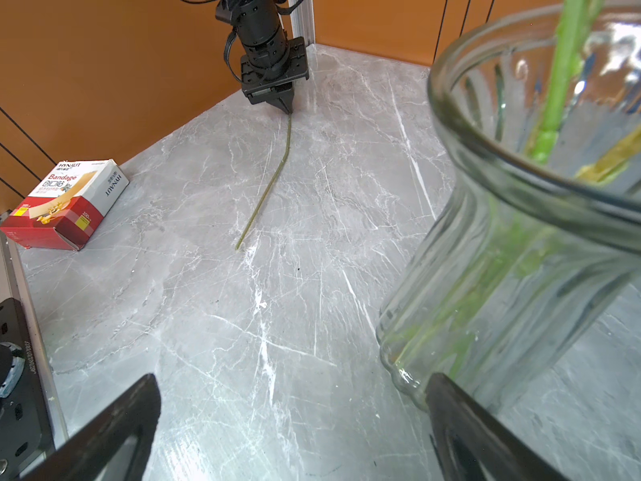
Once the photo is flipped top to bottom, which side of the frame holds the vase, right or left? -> right
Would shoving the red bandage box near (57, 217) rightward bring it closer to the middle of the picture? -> yes
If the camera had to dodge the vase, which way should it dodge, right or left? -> left
